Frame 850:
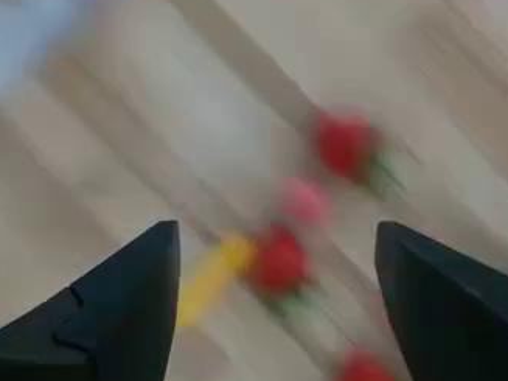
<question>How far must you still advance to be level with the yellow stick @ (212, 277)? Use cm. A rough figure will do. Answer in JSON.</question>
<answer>{"estimate_cm": 14}</answer>
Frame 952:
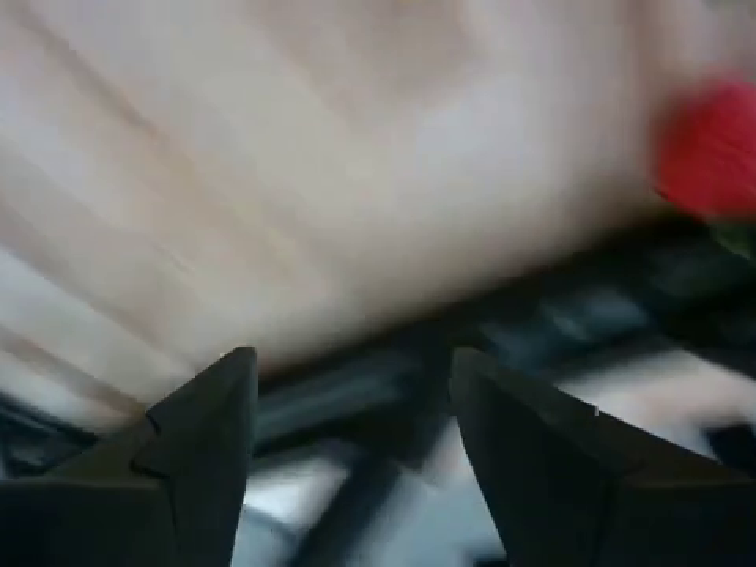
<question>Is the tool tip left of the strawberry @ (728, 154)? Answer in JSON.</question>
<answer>{"estimate": true}</answer>
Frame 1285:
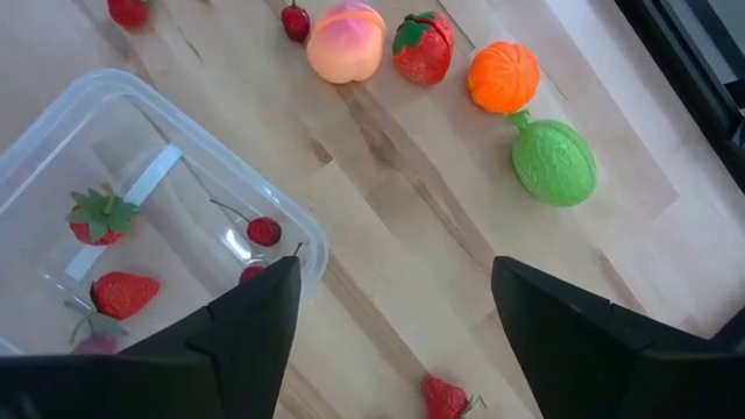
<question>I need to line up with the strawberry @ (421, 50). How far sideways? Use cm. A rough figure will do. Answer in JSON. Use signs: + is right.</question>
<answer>{"right_cm": 2}</answer>
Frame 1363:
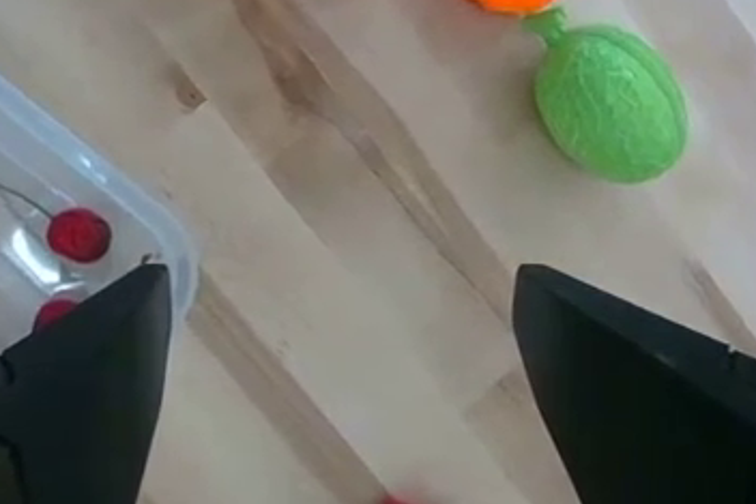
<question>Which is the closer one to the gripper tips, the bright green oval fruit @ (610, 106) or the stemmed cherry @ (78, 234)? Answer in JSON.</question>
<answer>{"estimate": "stemmed cherry"}</answer>
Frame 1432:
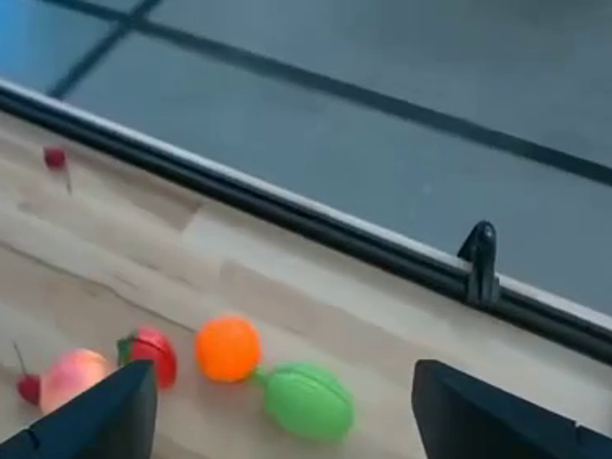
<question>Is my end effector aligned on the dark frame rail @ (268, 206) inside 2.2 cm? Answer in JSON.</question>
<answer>{"estimate": false}</answer>
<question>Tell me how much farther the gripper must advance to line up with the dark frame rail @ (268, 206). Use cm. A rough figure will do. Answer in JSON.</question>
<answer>{"estimate_cm": 40}</answer>
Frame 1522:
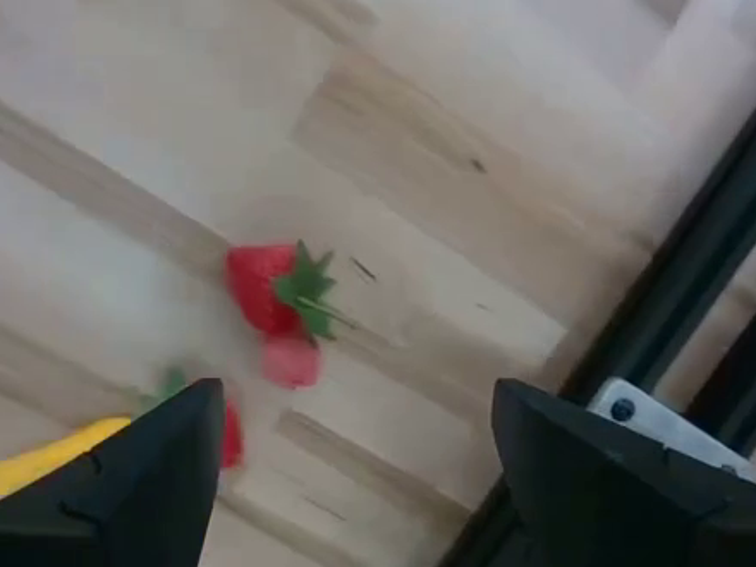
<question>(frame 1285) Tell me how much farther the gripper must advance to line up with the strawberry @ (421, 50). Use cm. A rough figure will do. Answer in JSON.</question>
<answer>{"estimate_cm": 18}</answer>
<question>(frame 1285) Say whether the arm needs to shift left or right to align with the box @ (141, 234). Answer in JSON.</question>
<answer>{"estimate": "left"}</answer>
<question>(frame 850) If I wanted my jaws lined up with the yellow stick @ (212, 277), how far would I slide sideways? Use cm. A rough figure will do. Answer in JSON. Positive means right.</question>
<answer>{"right_cm": -3}</answer>
